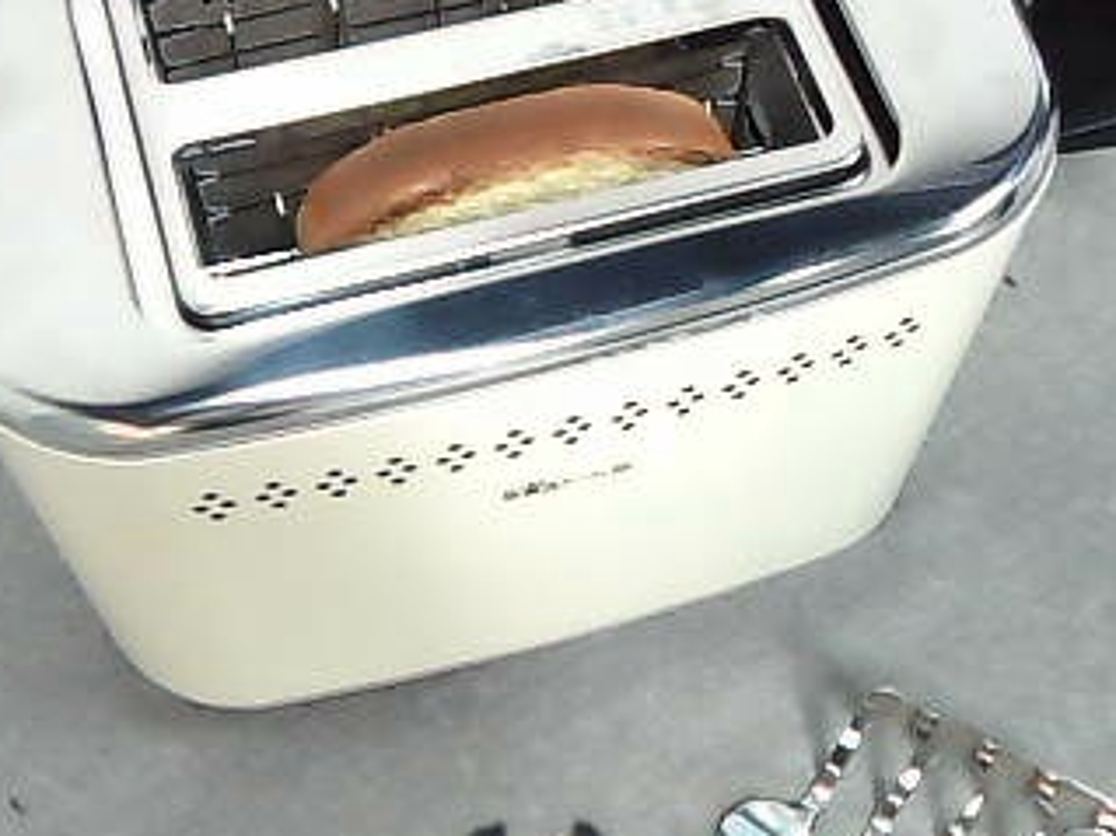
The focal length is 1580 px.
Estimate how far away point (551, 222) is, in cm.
31.9
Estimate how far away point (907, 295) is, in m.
0.34
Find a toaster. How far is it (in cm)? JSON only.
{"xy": [481, 438], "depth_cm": 33.3}
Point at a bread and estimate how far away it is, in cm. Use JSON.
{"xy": [544, 148], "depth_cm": 33.1}
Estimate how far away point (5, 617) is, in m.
0.49
